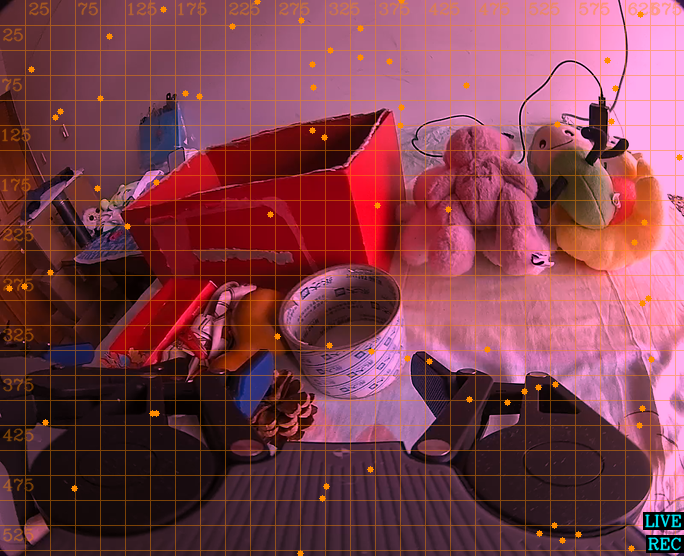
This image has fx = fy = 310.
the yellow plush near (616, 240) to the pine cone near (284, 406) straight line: 28.1 cm
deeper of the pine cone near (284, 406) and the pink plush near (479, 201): the pink plush
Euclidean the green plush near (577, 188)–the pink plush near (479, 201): 8.5 cm
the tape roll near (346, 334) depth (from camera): 22.8 cm
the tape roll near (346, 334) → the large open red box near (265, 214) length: 10.2 cm
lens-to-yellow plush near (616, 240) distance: 19.0 cm
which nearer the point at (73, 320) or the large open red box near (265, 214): the large open red box near (265, 214)
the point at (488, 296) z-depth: 22.8 cm
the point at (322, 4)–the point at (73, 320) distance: 139.8 cm
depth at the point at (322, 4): 51.4 cm
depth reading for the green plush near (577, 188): 19.0 cm
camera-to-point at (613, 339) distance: 16.1 cm
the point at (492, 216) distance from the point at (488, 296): 6.2 cm
